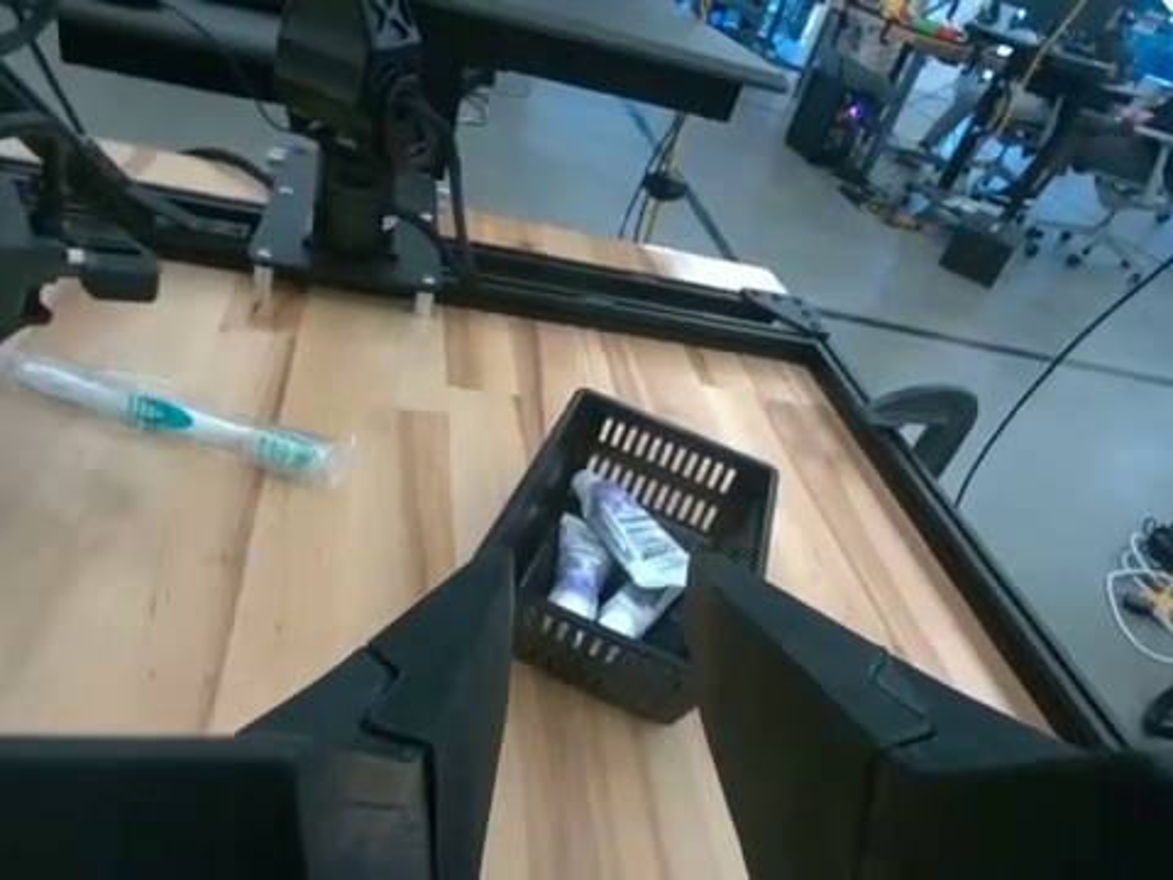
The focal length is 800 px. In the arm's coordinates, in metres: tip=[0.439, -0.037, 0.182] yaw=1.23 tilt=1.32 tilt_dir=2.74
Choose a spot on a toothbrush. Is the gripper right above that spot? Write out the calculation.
Toothbrush: pixel (167, 419)
Spot straight below the gripper: below the picture
Gap right in the picture ≈ -0.159 m
Gap up in the picture ≈ 0.248 m
Picture right, in the arm's axes = (cos(yaw), sin(yaw)) = (cos(1.23), sin(1.23)) = (0.334, 0.942)
Picture up, in the arm's axes = (-sin(yaw), cos(yaw)) = (-0.942, 0.334)
Move = gap right × picture right + gap up × picture up = -0.159 × (0.334, 0.942) + 0.248 × (-0.942, 0.334) = (-0.287, -0.067) m
New position = tip + move = (0.439, -0.037) + (-0.287, -0.067) = (0.152, -0.104) m
Length of the move = √((-0.287)² + (-0.067)²) = 0.295 m
Lined up (within 0.02 m)? 0.295 ≥ 0.02, so no
